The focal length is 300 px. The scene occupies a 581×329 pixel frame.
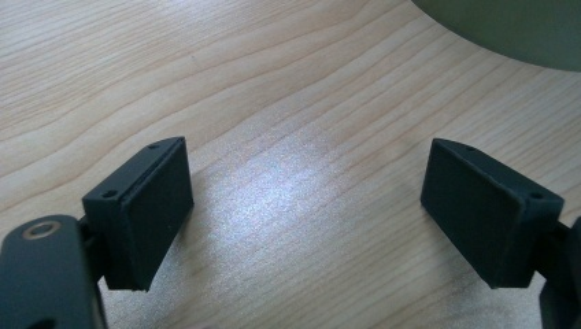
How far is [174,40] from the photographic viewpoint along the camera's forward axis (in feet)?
0.436

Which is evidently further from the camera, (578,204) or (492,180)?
(578,204)

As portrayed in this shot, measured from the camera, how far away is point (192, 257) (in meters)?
0.096

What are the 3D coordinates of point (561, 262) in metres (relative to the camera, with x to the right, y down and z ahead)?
(0.054, 0.020, 0.059)

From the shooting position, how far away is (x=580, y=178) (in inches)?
4.35

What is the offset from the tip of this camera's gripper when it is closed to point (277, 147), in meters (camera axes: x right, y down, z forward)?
(-0.010, -0.002, 0.005)

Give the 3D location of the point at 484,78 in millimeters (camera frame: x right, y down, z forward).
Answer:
(84, -37, 128)

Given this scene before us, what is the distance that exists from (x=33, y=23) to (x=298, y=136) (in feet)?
0.438

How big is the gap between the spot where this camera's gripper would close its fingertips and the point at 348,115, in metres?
0.026

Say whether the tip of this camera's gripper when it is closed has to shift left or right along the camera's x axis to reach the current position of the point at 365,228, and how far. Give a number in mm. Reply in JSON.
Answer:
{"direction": "right", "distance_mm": 21}

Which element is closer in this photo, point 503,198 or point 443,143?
point 503,198

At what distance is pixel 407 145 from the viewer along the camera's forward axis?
4.49 inches

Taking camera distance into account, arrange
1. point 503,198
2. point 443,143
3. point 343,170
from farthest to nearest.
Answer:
1. point 343,170
2. point 443,143
3. point 503,198

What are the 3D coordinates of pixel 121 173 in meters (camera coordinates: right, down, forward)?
(-0.041, 0.002, 0.071)

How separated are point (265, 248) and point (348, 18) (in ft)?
0.368

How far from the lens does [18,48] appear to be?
12.9 cm

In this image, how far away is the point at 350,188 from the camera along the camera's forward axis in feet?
0.350

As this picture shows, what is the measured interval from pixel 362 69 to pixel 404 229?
0.070 m

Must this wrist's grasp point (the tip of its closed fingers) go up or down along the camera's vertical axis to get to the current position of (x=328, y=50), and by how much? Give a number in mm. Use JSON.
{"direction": "up", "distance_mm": 47}

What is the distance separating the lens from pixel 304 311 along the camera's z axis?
9.0cm

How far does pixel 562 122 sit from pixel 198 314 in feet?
0.509

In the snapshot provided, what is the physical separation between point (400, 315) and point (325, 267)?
0.027 meters

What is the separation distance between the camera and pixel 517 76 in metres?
0.129

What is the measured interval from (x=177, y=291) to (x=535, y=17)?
164 mm

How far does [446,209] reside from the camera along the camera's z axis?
0.085 meters

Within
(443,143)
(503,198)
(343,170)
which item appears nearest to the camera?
(503,198)

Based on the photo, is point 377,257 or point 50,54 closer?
point 377,257
